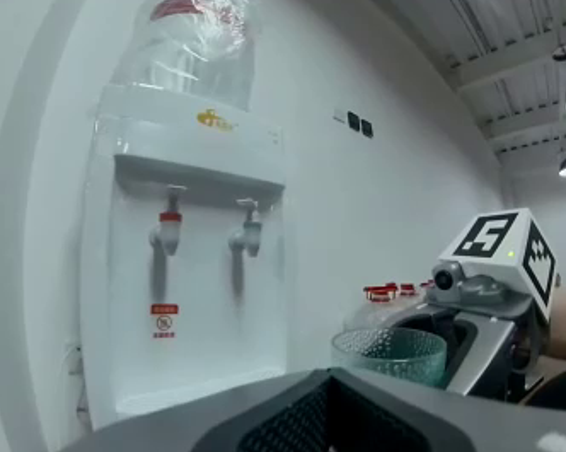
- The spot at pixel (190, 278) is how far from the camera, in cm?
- The depth of the spot at pixel (190, 278) is 33 centimeters.
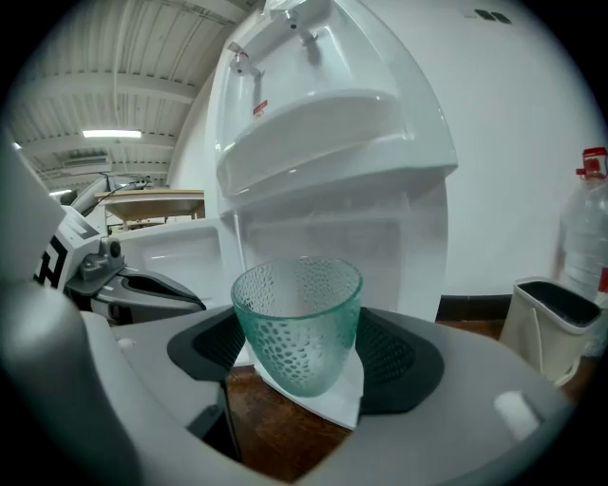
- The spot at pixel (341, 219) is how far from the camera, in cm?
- The depth of the spot at pixel (341, 219) is 31 centimeters.
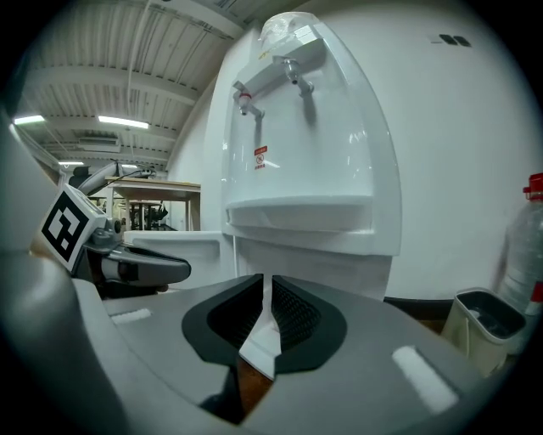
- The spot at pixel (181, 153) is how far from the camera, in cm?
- The depth of the spot at pixel (181, 153) is 259 centimeters.
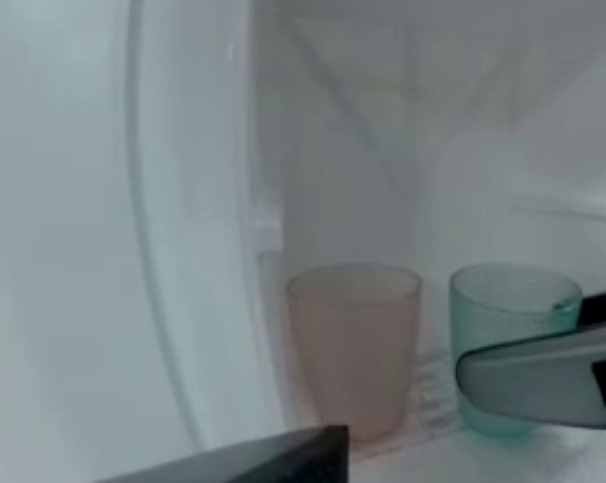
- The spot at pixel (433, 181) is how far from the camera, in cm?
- The depth of the spot at pixel (433, 181) is 27 centimeters.
